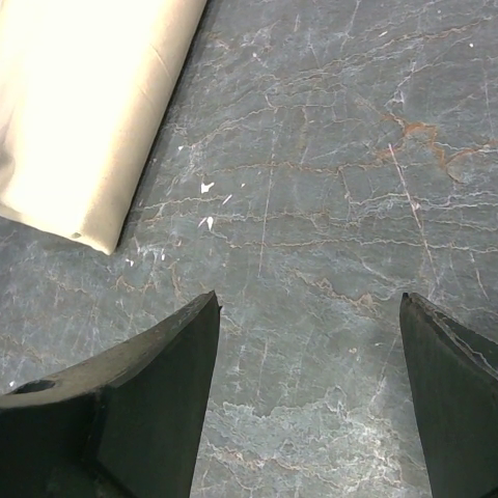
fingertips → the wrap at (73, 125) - 26.4 centimetres
